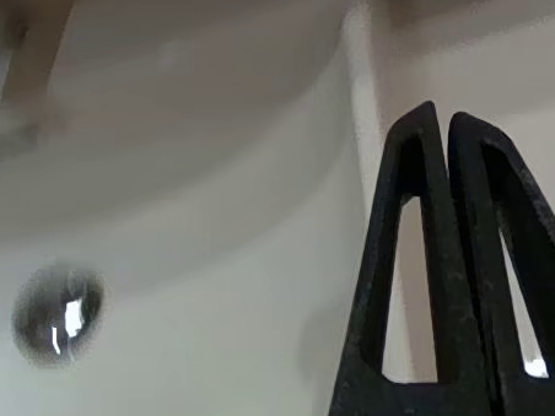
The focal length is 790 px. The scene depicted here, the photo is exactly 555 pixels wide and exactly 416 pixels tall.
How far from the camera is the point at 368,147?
0.45m

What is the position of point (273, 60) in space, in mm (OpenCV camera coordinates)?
(-2, -103, 555)

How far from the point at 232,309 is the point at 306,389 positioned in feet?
0.32

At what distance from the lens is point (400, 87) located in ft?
1.74

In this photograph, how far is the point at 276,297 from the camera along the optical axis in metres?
0.53

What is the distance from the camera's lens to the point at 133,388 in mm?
569

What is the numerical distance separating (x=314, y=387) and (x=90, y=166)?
27.1 cm

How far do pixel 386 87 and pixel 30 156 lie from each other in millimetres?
300

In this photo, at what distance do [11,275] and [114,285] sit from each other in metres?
0.11

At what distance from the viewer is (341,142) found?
505 millimetres

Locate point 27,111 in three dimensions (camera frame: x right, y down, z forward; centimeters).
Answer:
(-18.4, -7.4, 62.1)

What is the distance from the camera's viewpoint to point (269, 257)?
556 millimetres

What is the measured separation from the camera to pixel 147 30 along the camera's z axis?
592mm

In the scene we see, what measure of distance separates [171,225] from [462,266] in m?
0.54

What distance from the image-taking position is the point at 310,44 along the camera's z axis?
541 mm

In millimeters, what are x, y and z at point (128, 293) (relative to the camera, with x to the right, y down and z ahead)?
(-109, 64, 621)

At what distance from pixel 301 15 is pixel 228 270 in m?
0.19

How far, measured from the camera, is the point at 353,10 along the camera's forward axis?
513mm
